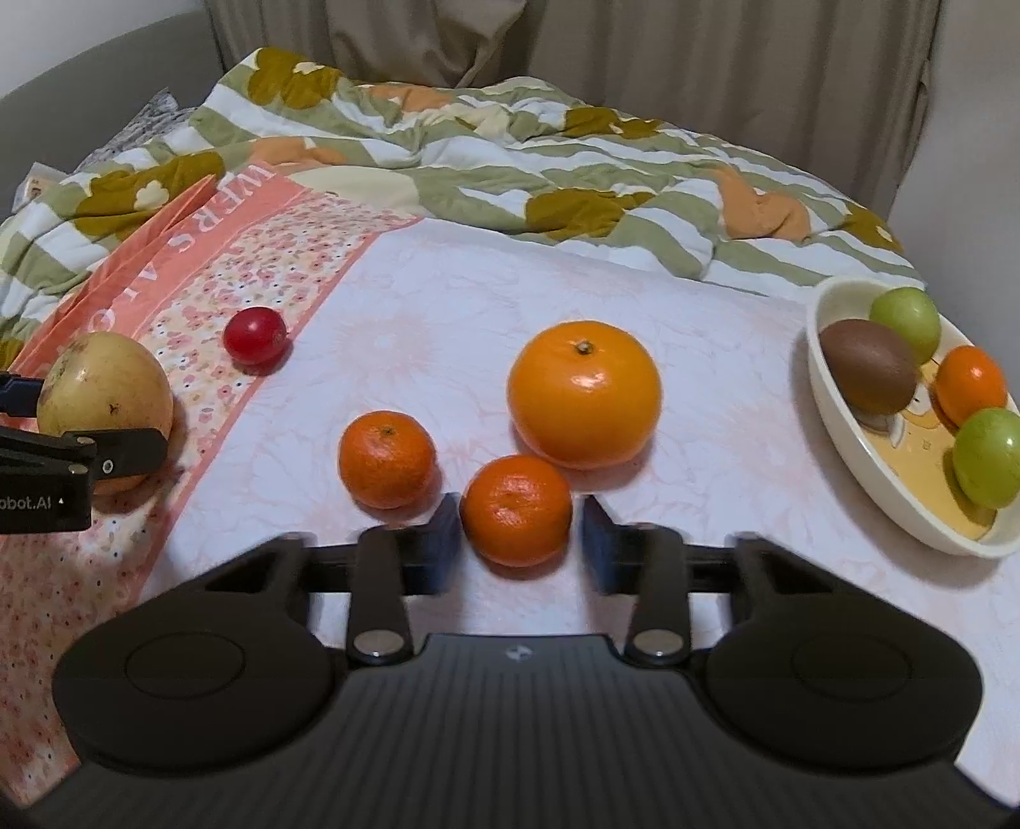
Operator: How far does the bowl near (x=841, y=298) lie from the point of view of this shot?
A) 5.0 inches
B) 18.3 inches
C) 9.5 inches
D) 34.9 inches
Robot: C)
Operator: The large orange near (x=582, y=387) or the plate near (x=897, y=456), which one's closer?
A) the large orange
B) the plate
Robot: A)
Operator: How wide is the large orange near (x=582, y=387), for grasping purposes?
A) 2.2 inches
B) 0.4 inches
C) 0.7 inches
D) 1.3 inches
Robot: A)
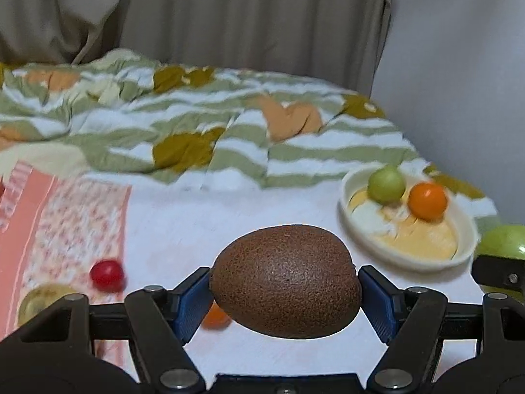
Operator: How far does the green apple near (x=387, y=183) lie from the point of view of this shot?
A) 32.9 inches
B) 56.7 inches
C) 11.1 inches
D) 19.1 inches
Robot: D)
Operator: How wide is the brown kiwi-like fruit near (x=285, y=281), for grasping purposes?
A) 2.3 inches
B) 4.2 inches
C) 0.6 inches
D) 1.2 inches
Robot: A)
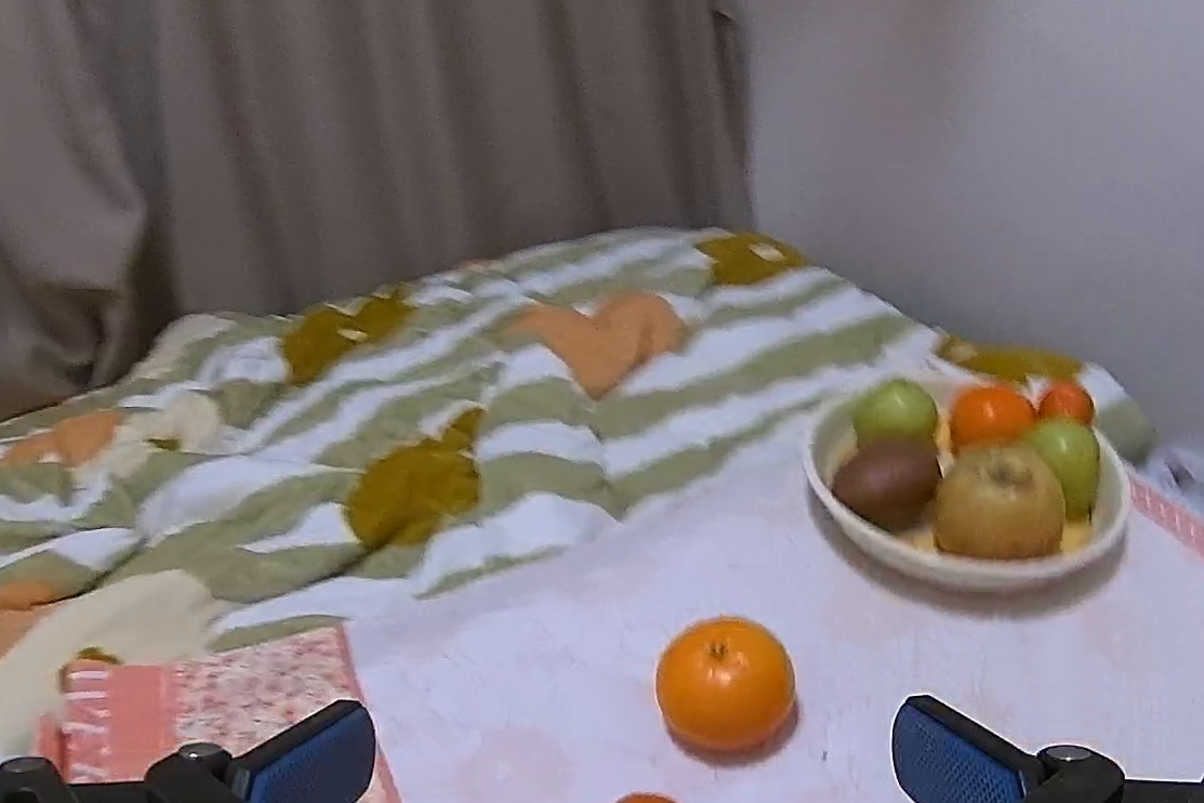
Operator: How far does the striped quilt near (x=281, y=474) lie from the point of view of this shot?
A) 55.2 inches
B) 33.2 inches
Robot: B)
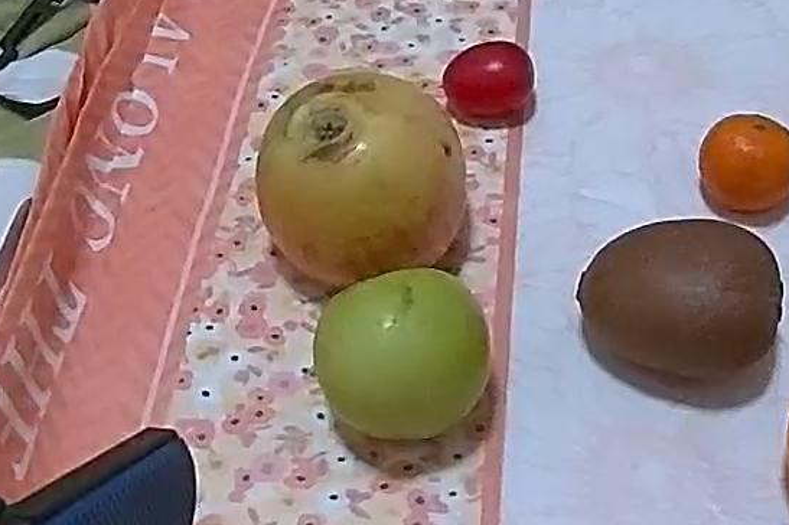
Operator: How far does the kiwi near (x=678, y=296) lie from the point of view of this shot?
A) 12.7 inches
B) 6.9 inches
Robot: A)
